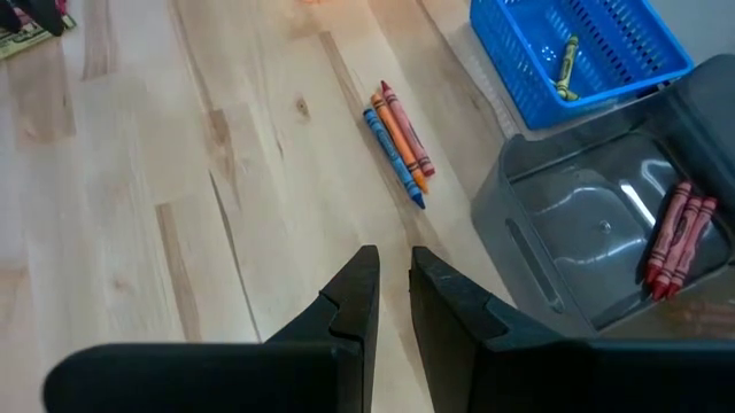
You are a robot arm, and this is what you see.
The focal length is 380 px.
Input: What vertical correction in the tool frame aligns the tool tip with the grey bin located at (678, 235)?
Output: Down by 6.1 centimetres
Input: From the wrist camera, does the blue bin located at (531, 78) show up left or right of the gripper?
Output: Right
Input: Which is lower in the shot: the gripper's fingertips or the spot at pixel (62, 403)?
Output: The spot at pixel (62, 403)
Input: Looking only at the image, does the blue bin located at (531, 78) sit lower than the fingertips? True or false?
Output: False
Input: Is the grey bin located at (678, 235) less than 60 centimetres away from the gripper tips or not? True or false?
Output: True
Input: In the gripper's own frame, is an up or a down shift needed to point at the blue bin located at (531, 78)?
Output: Up
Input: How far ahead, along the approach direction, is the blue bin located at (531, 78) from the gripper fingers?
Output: About 19.0 centimetres
